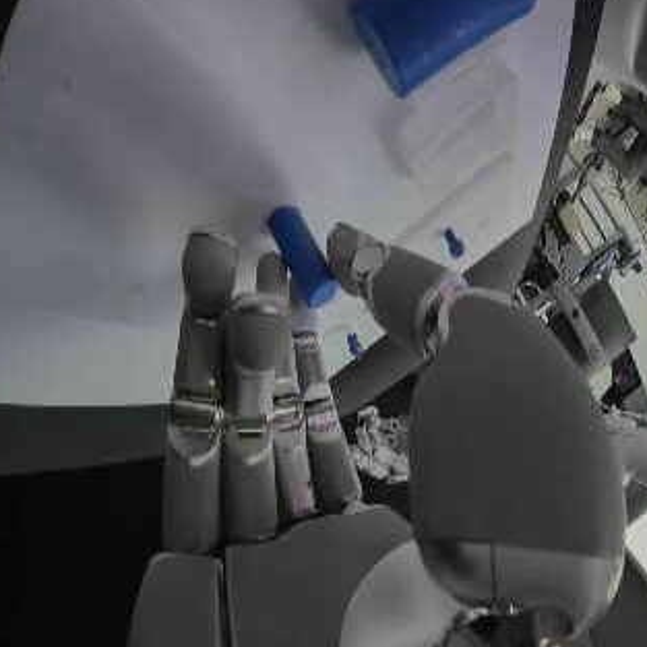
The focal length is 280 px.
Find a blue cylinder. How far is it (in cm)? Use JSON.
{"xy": [311, 271], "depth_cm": 10.6}
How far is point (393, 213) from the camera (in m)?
0.177
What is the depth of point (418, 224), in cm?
19.8
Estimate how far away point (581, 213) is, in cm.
219.6
